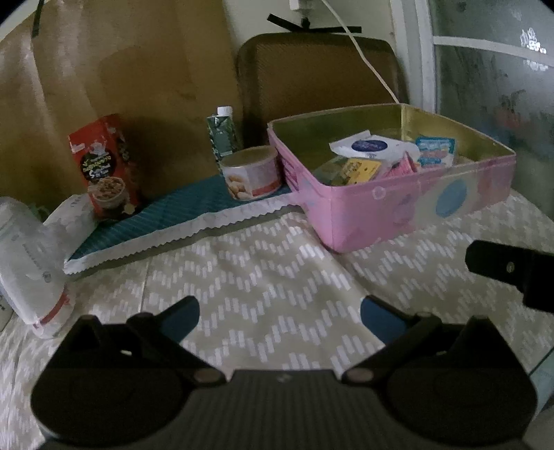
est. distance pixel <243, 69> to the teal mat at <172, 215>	31 cm
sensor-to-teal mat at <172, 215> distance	36 cm
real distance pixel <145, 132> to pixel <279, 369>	48 cm
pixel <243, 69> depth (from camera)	41 cm
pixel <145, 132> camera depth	42 cm
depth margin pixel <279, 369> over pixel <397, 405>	11 cm
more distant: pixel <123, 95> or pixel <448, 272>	pixel <123, 95>
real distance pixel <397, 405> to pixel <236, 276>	20 cm
